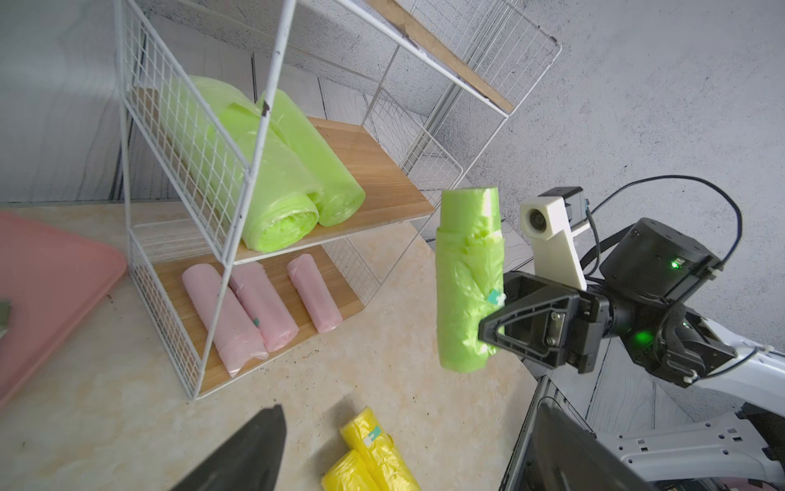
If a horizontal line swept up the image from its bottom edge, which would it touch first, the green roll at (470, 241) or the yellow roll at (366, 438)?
The yellow roll.
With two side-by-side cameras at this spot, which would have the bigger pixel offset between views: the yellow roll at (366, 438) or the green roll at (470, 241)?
The green roll.
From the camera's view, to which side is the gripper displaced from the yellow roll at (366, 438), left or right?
Right.
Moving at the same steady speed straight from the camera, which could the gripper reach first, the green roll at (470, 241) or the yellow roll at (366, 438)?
The green roll.
